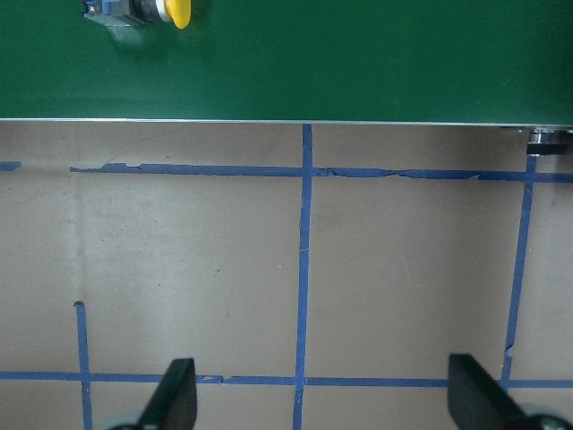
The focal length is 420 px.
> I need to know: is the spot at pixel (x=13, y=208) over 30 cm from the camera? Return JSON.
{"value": true}
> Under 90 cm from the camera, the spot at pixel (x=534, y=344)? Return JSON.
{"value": true}
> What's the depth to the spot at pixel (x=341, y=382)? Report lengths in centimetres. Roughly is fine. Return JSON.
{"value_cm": 48}
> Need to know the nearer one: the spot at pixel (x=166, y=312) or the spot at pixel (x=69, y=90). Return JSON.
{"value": "spot at pixel (x=69, y=90)"}
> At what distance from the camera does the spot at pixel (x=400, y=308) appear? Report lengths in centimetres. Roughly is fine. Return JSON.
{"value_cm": 47}
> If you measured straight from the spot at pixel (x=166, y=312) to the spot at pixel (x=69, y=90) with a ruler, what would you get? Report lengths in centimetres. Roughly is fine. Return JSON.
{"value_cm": 25}
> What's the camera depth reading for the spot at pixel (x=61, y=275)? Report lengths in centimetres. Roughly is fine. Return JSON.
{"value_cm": 46}
